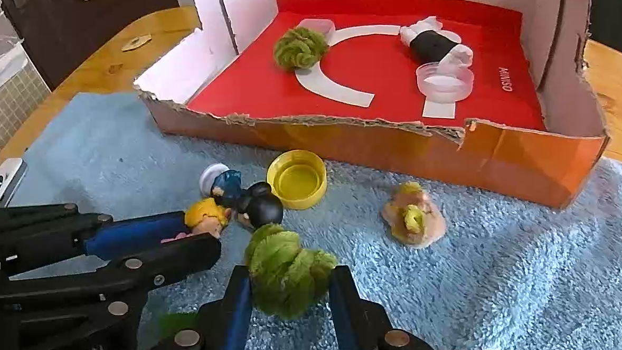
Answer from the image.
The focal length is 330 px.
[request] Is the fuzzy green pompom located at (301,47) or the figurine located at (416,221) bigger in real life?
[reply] The fuzzy green pompom.
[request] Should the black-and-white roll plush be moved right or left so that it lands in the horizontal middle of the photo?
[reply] Left.
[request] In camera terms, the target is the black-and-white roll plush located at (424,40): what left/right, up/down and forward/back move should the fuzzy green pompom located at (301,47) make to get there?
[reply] Right 3.7 in, up 0.3 in and back 0.5 in.
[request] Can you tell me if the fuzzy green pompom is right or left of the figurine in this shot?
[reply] Left.
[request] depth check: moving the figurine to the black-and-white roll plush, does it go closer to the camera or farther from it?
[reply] Farther.
